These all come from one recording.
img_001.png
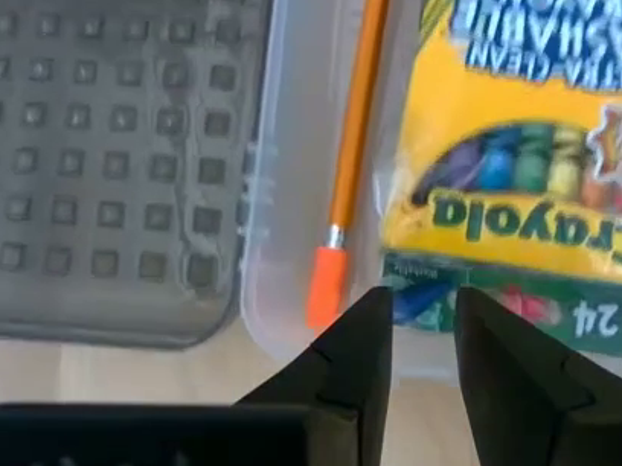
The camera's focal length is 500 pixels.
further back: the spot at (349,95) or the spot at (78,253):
The spot at (78,253).
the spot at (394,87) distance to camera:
169 mm.
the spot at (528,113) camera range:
121 mm.
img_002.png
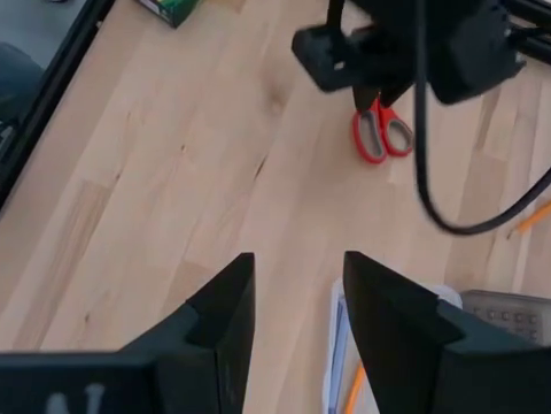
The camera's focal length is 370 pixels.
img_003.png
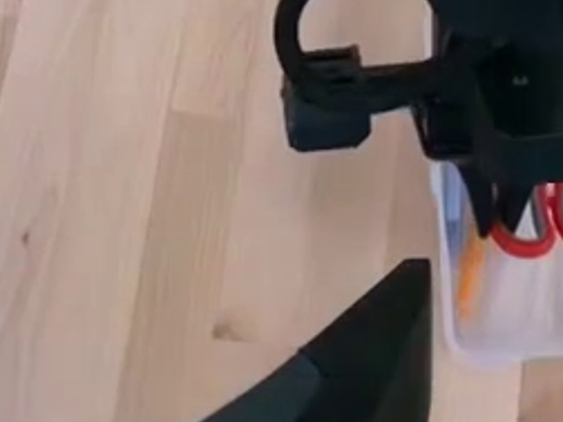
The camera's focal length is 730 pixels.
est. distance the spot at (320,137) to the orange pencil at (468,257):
193 mm.
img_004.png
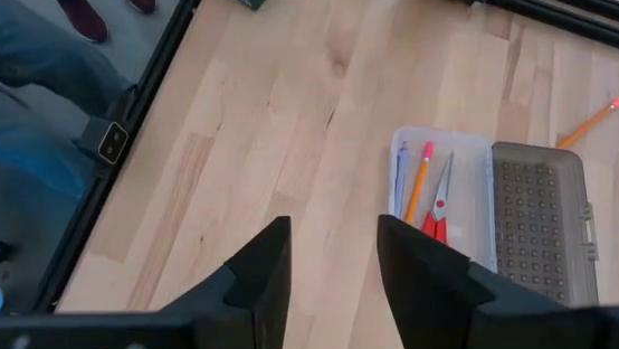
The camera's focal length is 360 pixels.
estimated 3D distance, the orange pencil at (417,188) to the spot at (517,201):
152 mm.
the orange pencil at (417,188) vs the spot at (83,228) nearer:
The spot at (83,228).
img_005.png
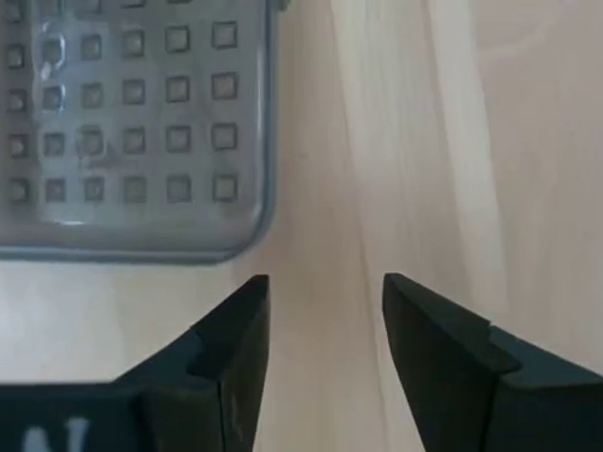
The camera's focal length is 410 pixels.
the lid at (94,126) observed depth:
148 mm.
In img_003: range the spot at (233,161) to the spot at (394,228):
107 mm.
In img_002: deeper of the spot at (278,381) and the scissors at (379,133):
The scissors at (379,133).
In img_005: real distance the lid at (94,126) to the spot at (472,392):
148 mm.
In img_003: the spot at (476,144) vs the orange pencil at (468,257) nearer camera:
The spot at (476,144).
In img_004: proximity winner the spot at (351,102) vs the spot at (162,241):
The spot at (162,241).
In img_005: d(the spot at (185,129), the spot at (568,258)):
139 mm.
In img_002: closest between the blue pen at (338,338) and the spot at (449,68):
The spot at (449,68).
